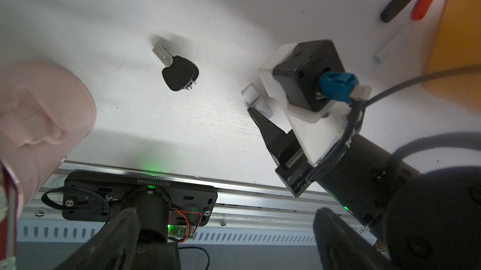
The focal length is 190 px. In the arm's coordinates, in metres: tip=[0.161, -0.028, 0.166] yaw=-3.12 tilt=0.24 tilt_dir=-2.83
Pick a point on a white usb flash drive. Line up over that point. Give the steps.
White usb flash drive: pixel (255, 98)
Going straight down, the gripper lands at: (199, 104)
Error right in the picture ≈ 0.074 m
Error up in the picture ≈ 0.002 m
Picture right, in the arm's axes = (cos(yaw), sin(yaw)) = (cos(-3.12), sin(-3.12)) = (-1.000, -0.022)
Picture up, in the arm's axes = (-sin(yaw), cos(yaw)) = (0.022, -1.000)
Move = error right * picture right + error up * picture up = 0.074 * (-1.000, -0.022) + 0.002 * (0.022, -1.000) = (-0.074, -0.004) m
New position = tip + move = (0.161, -0.028) + (-0.074, -0.004) = (0.087, -0.032) m
Distance to move = sqrt((-0.074)^2 + (-0.004)^2) = 0.074 m
Already lined up (within 0.02 m)? 0.074 >= 0.02, so no
